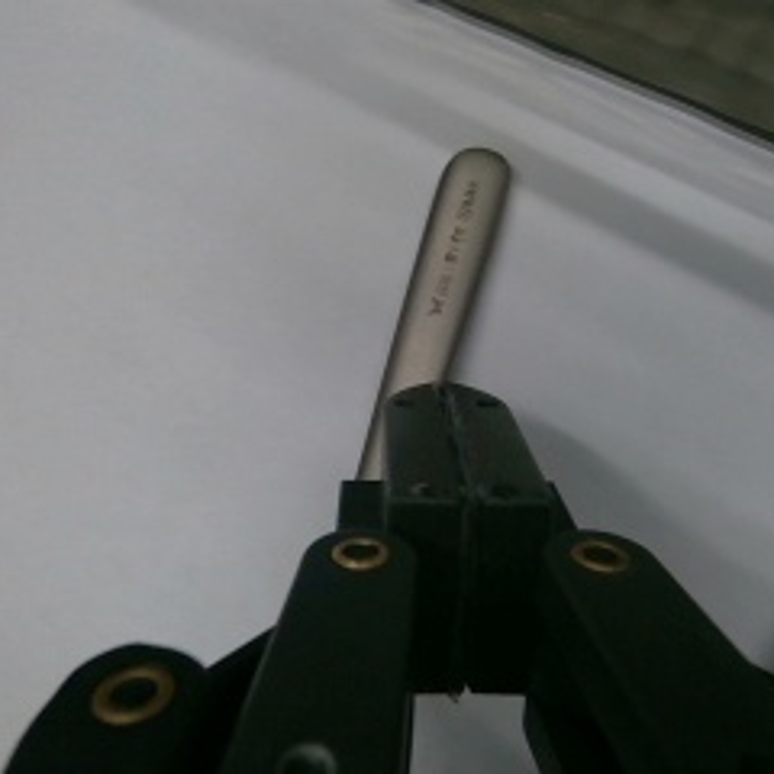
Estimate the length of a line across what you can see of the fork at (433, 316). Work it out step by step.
Physical size ≈ 1.1 cm
Opposite edges: (404, 307), (462, 326)
Apparent size = √((462 − 404)² + (326 − 307)²) = 61 px
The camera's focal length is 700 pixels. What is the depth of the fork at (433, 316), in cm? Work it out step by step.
Depth = focal length × physical size / apparent size = 700 × 1.1 / 61 = 12.6 cm
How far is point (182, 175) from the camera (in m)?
0.144
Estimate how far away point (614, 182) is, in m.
0.129
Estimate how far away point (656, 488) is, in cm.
10.8
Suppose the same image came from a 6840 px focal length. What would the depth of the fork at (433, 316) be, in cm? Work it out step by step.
Depth = focal length × physical size / apparent size = 6840 × 1.1 / 61 = 123.3 cm
